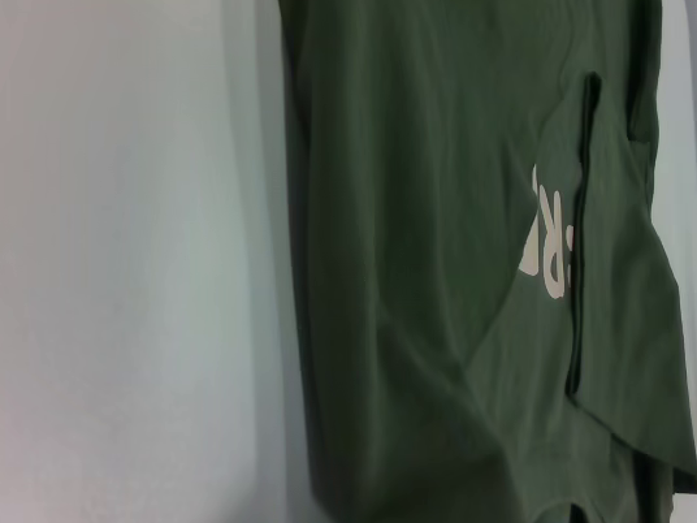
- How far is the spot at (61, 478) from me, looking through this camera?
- Its depth is about 125 millimetres.
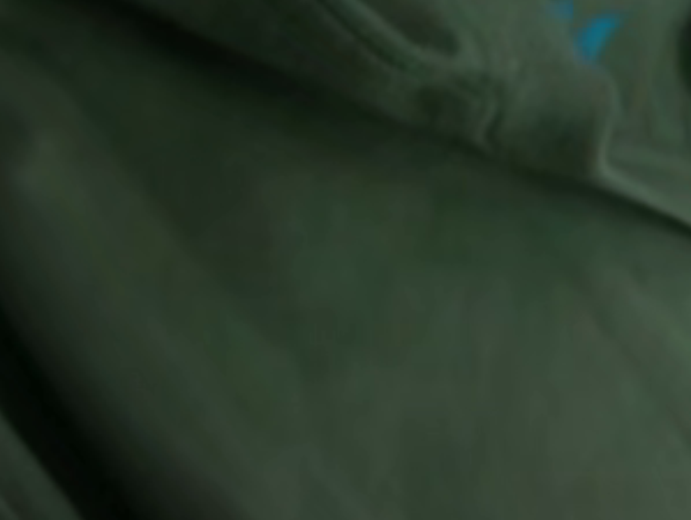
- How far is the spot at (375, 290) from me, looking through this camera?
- Its depth is about 265 millimetres.
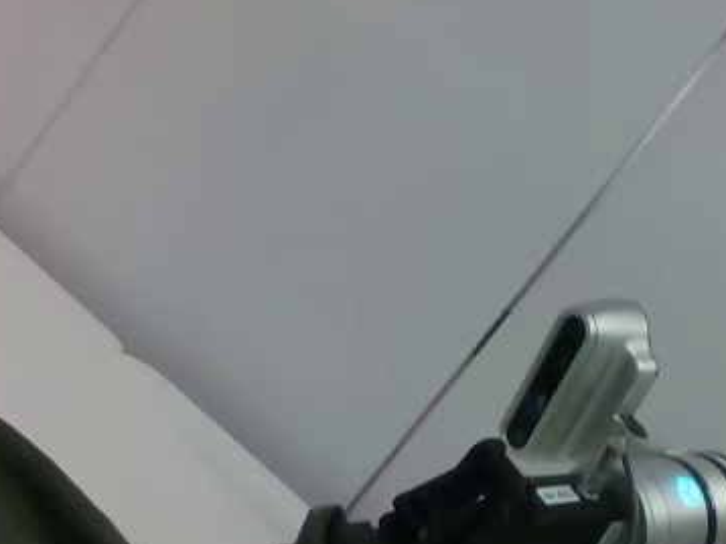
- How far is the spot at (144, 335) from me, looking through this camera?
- Its depth is about 967 millimetres.
